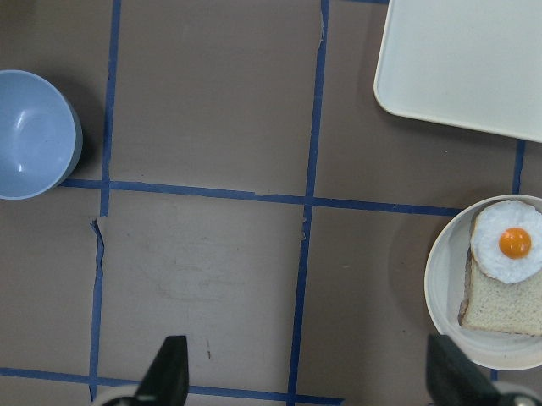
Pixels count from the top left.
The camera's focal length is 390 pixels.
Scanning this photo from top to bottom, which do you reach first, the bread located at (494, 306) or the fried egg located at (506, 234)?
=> The fried egg.
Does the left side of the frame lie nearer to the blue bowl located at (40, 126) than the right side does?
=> Yes.
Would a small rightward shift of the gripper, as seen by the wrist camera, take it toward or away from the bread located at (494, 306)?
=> Toward.
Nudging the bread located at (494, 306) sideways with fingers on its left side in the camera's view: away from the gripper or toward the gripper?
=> Away from the gripper.
